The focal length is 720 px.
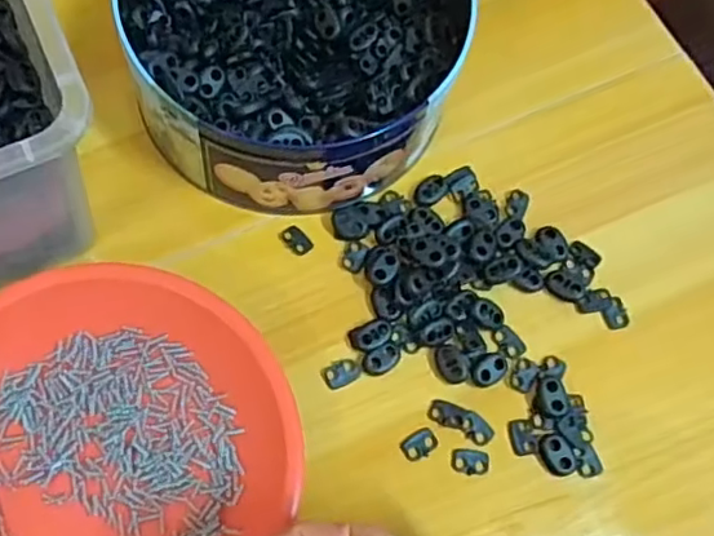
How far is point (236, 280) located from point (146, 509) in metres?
0.129

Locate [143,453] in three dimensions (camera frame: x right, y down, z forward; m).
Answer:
(-0.108, 0.094, 0.351)

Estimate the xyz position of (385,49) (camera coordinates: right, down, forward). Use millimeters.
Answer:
(15, -126, 425)

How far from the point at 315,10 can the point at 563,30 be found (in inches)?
6.54

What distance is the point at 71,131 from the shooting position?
25.8 cm

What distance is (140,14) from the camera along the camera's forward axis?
40.9 centimetres

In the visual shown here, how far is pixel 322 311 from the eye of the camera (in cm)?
39.5

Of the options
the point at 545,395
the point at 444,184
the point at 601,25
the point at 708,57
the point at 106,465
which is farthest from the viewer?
the point at 708,57

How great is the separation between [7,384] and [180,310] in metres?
0.098

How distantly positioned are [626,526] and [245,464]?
19.5 centimetres

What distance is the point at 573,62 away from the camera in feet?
1.574

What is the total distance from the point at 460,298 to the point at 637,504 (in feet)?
0.448

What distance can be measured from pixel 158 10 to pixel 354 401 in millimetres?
250

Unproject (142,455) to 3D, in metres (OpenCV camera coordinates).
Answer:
(-0.109, 0.095, 0.350)

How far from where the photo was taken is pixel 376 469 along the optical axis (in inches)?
14.54

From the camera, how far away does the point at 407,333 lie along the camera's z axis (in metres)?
0.392

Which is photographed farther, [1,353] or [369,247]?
[369,247]

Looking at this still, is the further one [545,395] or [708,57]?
[708,57]

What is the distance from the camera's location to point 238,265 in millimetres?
396

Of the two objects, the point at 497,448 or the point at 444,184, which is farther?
the point at 444,184

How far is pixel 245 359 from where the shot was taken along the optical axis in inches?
14.15

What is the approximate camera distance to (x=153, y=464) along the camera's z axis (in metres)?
0.350

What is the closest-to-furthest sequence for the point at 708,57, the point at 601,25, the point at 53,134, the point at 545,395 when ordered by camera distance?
the point at 53,134
the point at 545,395
the point at 601,25
the point at 708,57
